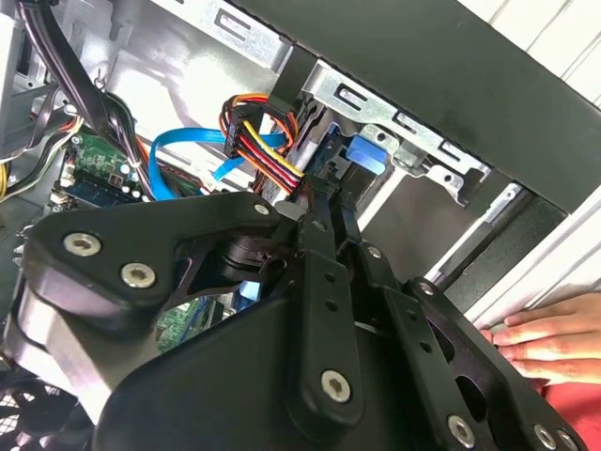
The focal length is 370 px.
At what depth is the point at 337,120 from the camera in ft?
0.537

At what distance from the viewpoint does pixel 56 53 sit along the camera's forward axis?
0.165m

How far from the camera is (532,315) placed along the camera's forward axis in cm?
40.4

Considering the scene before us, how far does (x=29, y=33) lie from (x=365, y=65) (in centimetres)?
14.4

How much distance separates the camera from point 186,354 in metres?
0.066

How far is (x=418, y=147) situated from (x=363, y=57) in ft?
0.171

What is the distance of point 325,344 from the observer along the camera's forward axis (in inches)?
2.86

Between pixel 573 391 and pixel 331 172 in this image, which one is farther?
pixel 573 391

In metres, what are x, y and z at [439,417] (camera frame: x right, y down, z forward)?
(0.026, 0.036, 0.068)

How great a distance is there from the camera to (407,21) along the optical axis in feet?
0.392

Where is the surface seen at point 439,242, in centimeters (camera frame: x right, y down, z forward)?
(7.5, 1.1, 19.7)

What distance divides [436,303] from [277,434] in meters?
0.074

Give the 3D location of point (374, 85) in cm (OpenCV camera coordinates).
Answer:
(2.6, -4.8, 12.9)

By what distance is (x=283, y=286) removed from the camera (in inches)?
3.85

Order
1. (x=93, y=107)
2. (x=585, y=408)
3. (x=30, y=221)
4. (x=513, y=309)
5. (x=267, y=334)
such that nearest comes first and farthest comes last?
1. (x=267, y=334)
2. (x=93, y=107)
3. (x=30, y=221)
4. (x=513, y=309)
5. (x=585, y=408)

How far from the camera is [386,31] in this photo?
121 millimetres

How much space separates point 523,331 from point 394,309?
373 mm

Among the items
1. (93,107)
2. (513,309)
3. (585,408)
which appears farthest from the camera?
(585,408)

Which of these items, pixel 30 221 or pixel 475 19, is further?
pixel 30 221

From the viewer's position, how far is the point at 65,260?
0.217 feet

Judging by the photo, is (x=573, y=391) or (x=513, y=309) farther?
(x=573, y=391)

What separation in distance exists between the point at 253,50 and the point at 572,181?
13.3 centimetres

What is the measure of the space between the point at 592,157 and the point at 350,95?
0.097 m
